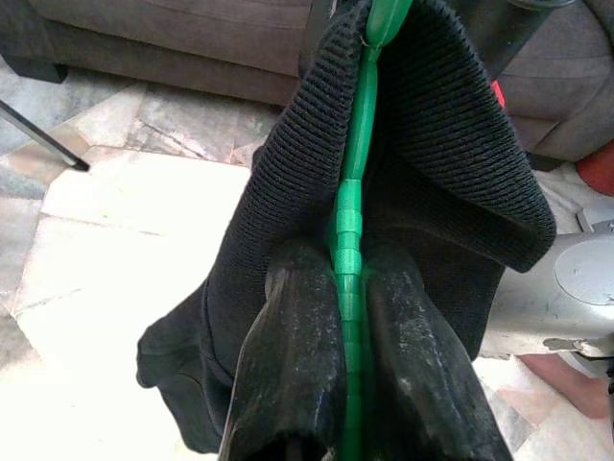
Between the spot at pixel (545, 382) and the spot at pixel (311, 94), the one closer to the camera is the spot at pixel (311, 94).
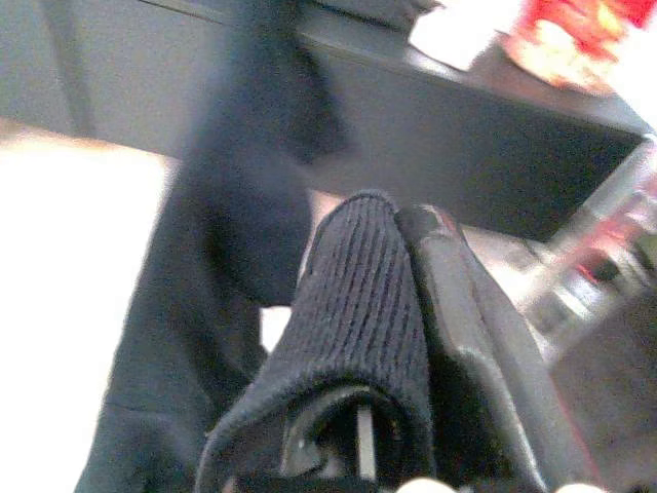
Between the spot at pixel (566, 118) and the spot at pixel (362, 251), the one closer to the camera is the spot at pixel (362, 251).
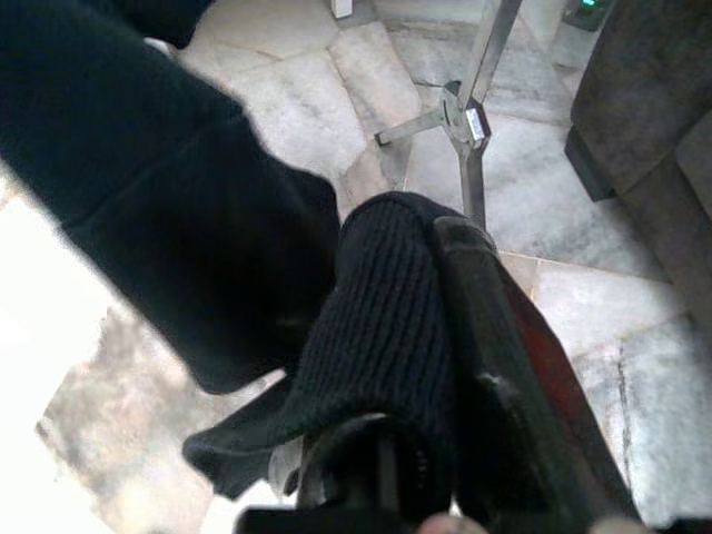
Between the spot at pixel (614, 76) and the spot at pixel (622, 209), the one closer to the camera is the spot at pixel (614, 76).
